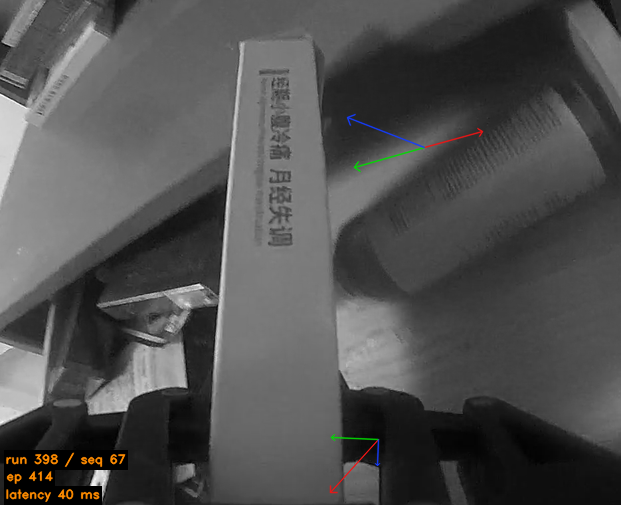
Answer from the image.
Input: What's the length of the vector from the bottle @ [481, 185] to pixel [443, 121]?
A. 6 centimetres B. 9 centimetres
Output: B
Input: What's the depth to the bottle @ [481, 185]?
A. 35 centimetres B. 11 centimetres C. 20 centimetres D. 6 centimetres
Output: C
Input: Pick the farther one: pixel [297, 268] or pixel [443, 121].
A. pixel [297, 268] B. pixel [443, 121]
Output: B
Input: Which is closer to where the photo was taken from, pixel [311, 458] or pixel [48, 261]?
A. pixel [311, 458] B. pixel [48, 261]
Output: A
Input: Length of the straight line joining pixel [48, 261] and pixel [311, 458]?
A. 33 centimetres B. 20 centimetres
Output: A
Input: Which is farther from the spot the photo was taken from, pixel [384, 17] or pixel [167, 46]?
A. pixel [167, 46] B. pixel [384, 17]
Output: A
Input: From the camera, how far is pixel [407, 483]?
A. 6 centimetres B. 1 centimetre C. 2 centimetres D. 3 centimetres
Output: A
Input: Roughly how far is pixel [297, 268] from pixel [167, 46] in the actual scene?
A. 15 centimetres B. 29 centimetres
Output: B
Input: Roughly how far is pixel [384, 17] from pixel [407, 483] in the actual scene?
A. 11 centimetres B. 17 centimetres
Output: B
